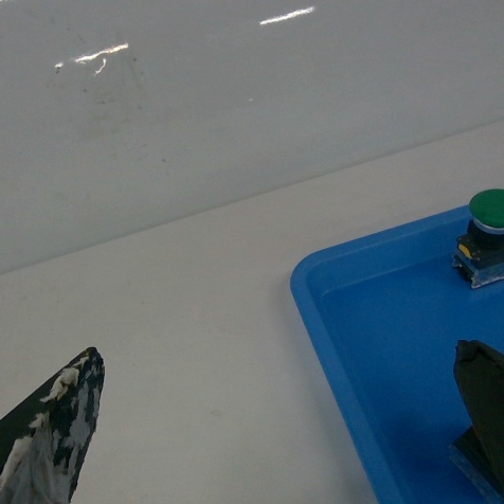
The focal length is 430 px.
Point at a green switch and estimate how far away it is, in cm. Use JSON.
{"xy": [498, 209], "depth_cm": 30.5}
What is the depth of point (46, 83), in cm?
43.1
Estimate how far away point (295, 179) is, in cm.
52.0
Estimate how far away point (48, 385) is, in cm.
8.3
